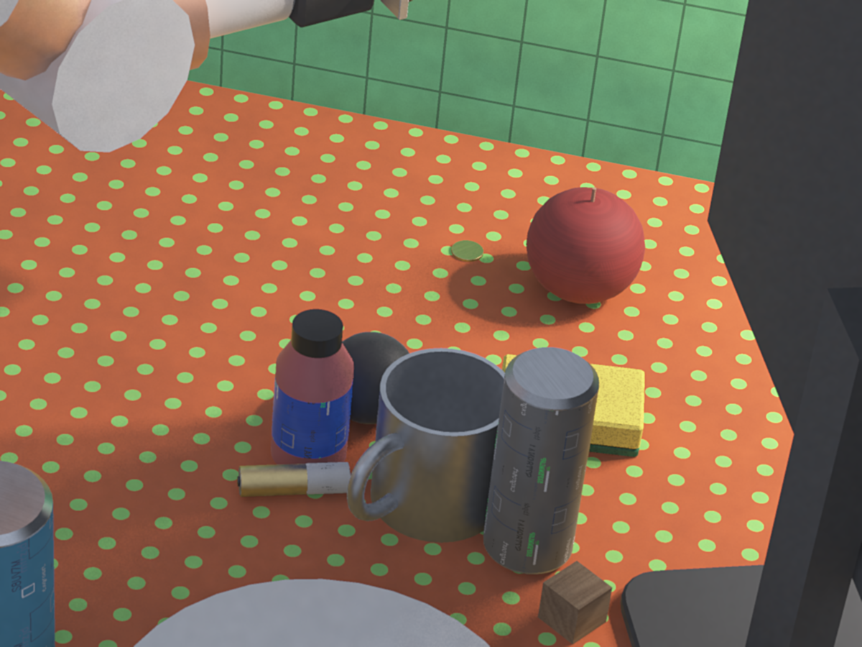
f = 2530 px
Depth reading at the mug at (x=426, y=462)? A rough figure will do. approx. 145 cm
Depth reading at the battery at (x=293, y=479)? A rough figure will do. approx. 150 cm
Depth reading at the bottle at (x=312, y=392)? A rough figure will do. approx. 148 cm
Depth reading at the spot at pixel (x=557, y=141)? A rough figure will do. approx. 191 cm
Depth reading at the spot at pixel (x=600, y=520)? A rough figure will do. approx. 151 cm
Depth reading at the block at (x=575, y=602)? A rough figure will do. approx. 142 cm
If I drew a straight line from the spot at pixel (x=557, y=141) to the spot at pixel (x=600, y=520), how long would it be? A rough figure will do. approx. 47 cm
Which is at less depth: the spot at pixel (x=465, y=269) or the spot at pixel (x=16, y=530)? the spot at pixel (x=16, y=530)
